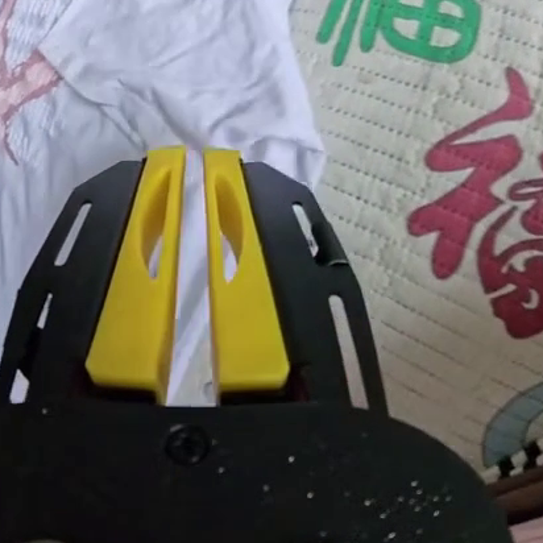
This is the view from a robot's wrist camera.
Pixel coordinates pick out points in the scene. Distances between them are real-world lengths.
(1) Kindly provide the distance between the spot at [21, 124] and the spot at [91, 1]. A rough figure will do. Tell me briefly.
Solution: Close to 17 centimeters.
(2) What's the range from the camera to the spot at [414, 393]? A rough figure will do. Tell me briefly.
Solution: About 25 centimeters from the camera.
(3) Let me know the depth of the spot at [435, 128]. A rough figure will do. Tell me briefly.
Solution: 22 centimeters from the camera.
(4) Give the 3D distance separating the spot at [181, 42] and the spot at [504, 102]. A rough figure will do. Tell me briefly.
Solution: Somewhere around 25 centimeters.
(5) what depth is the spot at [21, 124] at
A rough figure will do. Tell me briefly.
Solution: It's about 34 centimeters away.
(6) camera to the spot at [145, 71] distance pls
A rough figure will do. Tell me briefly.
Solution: Roughly 27 centimeters from the viewpoint.
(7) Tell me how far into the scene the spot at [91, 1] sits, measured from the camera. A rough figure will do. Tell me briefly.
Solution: It's 28 centimeters away.
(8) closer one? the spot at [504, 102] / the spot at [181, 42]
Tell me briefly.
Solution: The spot at [504, 102] is closer.
